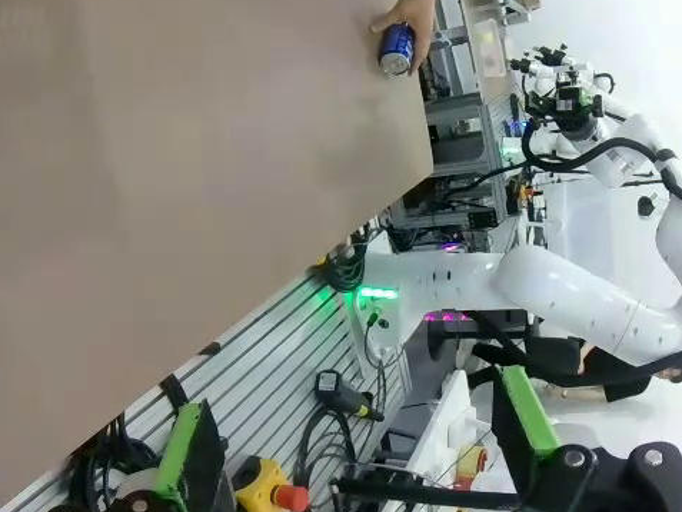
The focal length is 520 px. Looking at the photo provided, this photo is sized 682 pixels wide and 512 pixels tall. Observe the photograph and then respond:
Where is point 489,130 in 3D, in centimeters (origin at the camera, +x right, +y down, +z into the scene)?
(71.8, -60.0, 238.4)

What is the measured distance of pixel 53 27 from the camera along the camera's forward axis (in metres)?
0.33

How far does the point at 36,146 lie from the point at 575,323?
82.0 cm

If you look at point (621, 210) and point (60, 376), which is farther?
point (621, 210)

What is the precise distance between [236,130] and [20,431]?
359mm

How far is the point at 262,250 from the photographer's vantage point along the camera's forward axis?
560 mm

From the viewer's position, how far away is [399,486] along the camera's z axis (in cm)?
65.8

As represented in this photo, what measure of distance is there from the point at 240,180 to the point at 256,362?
33.1cm

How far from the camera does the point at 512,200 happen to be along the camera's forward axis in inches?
106.49

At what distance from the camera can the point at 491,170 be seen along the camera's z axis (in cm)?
248.6

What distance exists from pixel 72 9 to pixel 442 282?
0.77 meters

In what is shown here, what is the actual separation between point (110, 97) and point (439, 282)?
2.310ft

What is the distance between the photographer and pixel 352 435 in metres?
0.99

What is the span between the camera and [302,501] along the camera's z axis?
666 millimetres

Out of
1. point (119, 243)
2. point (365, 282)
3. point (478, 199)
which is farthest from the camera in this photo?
point (478, 199)

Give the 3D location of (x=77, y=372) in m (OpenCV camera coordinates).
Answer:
(-0.197, 0.089, 0.350)

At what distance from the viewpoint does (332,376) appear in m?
0.89

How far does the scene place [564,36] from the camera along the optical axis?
3644 millimetres

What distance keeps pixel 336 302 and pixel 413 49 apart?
486 mm

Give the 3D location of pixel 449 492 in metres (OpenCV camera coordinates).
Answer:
(0.142, 0.310, 0.622)

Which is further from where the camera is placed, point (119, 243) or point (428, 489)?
point (428, 489)

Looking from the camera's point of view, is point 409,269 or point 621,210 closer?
point 409,269

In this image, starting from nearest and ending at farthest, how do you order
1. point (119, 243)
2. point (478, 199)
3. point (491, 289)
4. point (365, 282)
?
1. point (119, 243)
2. point (491, 289)
3. point (365, 282)
4. point (478, 199)
